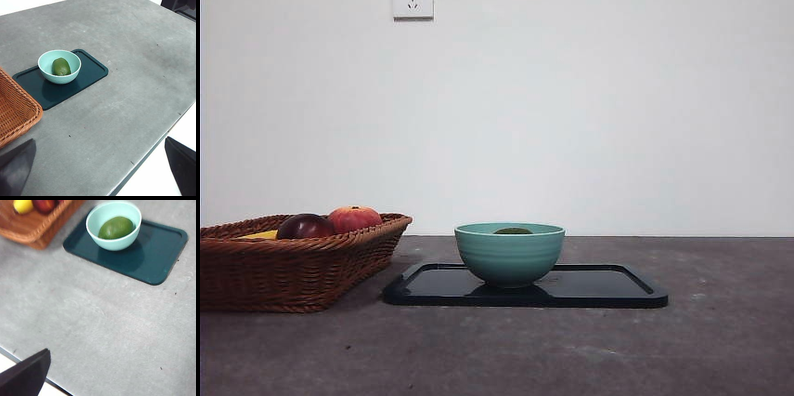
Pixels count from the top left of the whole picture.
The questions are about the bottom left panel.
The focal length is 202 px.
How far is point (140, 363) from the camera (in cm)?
34.6
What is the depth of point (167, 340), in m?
0.360
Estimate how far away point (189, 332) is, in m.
0.363
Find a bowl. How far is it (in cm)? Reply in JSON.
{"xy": [95, 219], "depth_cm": 45.2}
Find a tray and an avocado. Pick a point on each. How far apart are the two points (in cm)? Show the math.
Tray: pixel (157, 252), depth ≈ 45.4 cm
Avocado: pixel (115, 227), depth ≈ 43.2 cm
Gap across the image ≈ 10.4 cm
Depth gap = 45.4 − 43.2 = 2.2 cm
Distance = √(gap across the image² + depth gap²) = √(10.4² + 2.2²) = 10.6 cm
